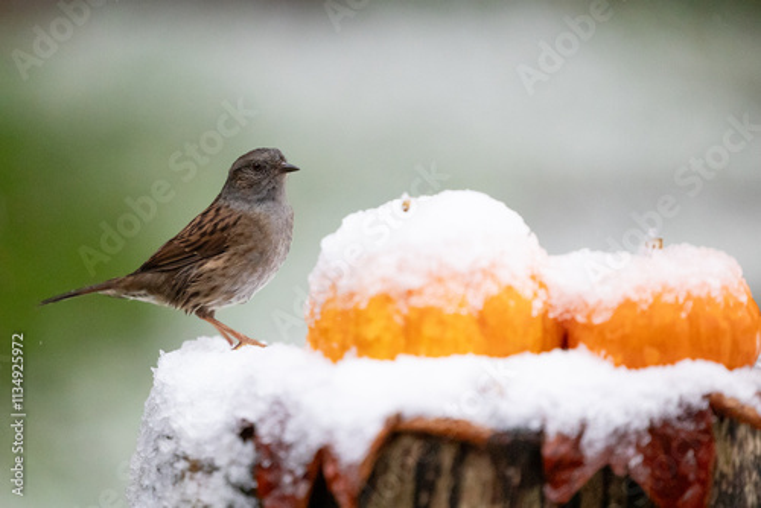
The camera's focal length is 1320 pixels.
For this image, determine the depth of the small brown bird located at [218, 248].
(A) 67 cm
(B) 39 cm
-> A
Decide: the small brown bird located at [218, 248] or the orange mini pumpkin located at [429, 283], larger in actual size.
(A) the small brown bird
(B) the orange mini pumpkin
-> A
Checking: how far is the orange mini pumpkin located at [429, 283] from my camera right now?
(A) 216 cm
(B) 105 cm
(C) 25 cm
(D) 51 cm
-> D
